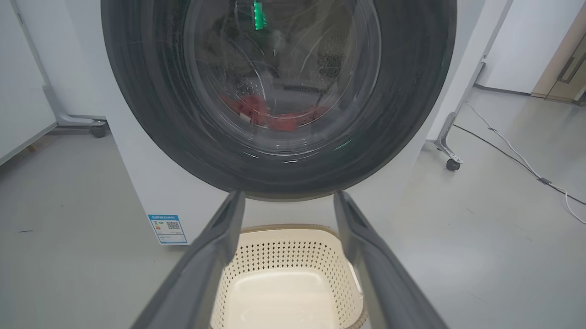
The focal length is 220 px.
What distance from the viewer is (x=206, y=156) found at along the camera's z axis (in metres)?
0.384

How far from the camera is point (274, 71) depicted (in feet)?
1.341

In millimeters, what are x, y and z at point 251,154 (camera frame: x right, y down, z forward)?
(-76, -41, 408)

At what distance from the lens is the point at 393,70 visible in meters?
0.336

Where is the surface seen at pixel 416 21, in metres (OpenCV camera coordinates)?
(0.165, -0.208, 0.287)

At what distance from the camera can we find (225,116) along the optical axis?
1.307ft

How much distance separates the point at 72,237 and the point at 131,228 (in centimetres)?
14.8

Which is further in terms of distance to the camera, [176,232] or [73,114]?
[73,114]

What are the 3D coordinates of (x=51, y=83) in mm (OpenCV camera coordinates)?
(-1031, -401, 884)

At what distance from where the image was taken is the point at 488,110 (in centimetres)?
194.1

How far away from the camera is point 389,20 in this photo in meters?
0.305

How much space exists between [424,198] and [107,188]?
1163 mm

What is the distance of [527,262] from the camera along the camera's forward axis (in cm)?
65.3

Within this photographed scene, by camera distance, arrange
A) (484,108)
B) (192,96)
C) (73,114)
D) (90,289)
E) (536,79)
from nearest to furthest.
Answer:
(192,96) < (90,289) < (73,114) < (484,108) < (536,79)

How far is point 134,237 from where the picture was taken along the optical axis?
0.598 meters

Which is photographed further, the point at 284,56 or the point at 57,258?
the point at 57,258

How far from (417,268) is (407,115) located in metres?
0.459

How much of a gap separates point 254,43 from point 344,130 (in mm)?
217

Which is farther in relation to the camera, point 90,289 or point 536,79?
point 536,79

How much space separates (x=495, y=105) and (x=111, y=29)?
9.753 feet

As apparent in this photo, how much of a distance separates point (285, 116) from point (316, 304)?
421 mm

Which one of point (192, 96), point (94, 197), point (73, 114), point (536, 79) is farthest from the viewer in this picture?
point (536, 79)

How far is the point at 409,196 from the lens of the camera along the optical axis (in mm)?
868
